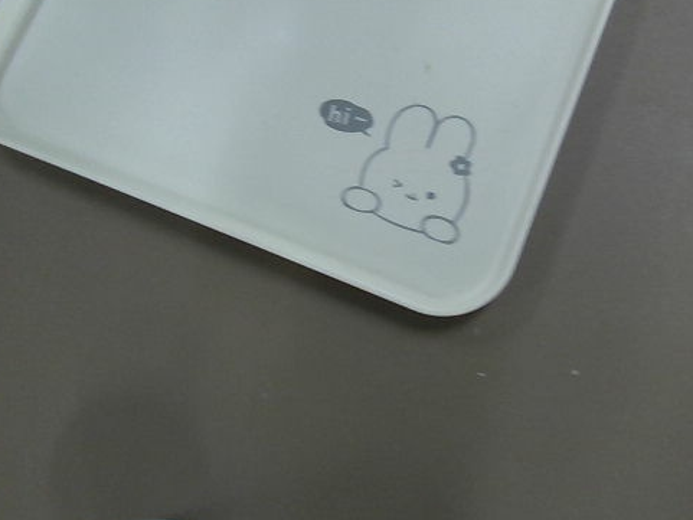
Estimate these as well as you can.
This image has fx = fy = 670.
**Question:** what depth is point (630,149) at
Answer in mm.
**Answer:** Close to 313 millimeters.

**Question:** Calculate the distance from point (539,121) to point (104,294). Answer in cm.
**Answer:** Roughly 23.3 centimeters.

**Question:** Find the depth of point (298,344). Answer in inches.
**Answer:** About 12.6 inches from the camera.

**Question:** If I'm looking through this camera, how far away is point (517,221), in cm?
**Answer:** Depth: 31.2 centimeters.

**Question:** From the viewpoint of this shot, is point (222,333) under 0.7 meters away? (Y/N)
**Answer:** Y.

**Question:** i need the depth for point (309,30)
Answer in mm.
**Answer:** 352 millimeters.

